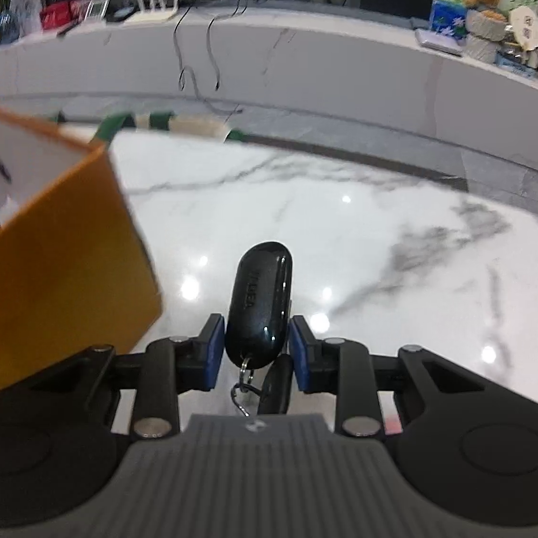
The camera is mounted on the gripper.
> Estimate the black key fob at (260, 310)'s real width, not how big it looks in the image. (in cm) Format: JSON
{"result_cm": 2.4}
> Now find how far the marble table at (407, 243) is from the orange box at (26, 276). (in cm) Format: JSON
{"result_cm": 23.6}
> Which sits closer to the camera, the marble table at (407, 243) or the orange box at (26, 276), in this frame? Format: JSON
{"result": "orange box"}
> From the camera, how far is the black key fob at (260, 310)? (in cm) Format: JSON
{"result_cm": 13.5}
